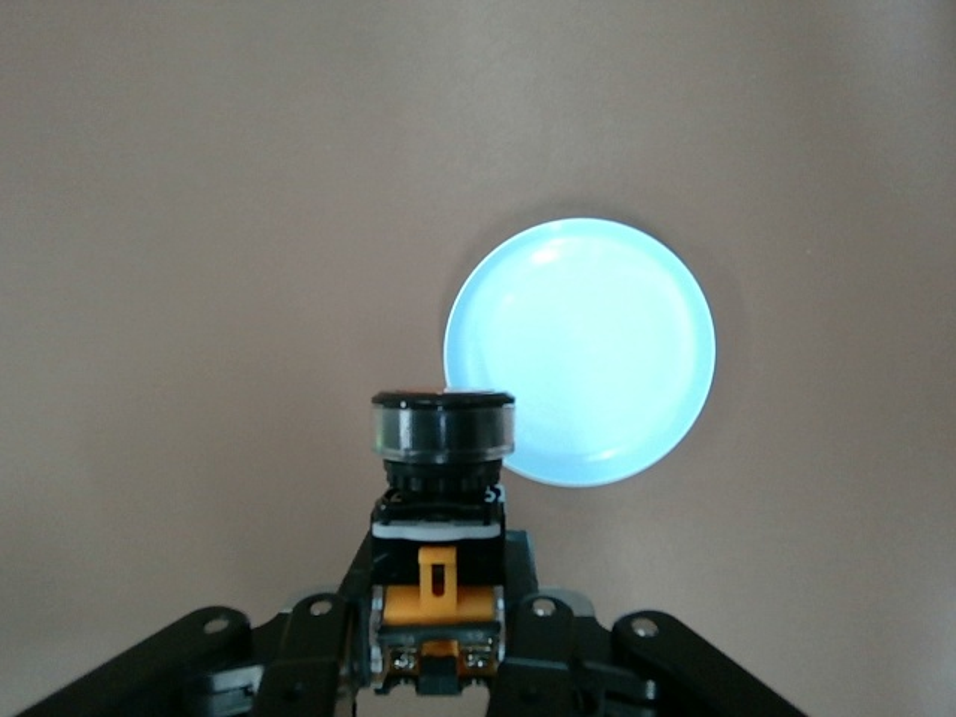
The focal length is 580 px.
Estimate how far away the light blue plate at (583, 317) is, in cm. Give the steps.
Physical size ~ 18.6 cm
Edges: (506, 241), (660, 456)
Size in pixels = sqrt((660 - 506)**2 + (456 - 241)**2) = 264 px
Distance = focal length * physical size / size in pixels = 580 * 18.6 / 264 = 40.9 cm
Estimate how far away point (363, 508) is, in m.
0.442
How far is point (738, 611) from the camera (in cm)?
44.3
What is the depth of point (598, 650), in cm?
11.1
